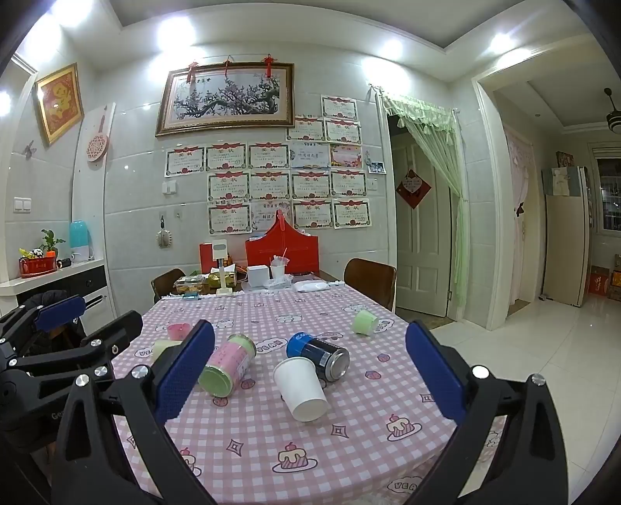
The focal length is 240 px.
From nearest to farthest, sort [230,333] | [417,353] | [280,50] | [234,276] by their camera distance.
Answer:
1. [417,353]
2. [230,333]
3. [234,276]
4. [280,50]

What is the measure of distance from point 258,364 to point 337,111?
1727mm

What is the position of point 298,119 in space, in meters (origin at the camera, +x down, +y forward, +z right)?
(-0.950, 1.501, -0.070)

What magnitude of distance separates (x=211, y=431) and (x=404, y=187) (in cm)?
267.8

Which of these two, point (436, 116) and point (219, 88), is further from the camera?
point (436, 116)

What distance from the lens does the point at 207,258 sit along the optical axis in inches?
51.30

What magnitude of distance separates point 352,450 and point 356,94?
2.06 metres

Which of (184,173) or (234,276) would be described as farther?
(184,173)

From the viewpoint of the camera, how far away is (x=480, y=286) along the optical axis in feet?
6.11

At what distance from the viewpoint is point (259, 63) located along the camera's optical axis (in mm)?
1352

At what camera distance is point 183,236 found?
1405 mm

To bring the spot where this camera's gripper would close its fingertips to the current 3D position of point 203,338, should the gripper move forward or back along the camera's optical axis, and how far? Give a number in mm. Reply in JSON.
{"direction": "back", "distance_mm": 32}

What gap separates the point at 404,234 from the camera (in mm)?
2520

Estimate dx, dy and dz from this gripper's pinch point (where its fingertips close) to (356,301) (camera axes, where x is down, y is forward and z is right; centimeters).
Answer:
(13.2, 70.9, 17.0)

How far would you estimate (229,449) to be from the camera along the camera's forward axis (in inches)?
8.96

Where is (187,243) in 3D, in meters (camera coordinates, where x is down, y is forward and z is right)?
(-0.067, 1.416, -0.783)

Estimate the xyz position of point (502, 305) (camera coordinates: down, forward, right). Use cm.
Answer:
(48.9, 170.4, 186.5)

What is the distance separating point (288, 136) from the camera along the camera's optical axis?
1.50 meters

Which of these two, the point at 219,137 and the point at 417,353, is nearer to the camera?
the point at 417,353

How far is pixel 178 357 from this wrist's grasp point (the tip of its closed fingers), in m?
0.07

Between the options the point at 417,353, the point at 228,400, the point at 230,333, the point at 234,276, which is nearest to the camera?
the point at 417,353

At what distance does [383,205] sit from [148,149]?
69.28 inches

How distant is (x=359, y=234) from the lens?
5.540ft

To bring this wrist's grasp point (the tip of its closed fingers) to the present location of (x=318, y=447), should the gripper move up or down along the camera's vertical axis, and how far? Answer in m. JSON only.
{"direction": "down", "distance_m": 0.217}

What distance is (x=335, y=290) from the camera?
0.99 m

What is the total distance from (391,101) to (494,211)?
1.31m

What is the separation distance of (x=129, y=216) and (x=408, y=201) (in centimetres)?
259.5
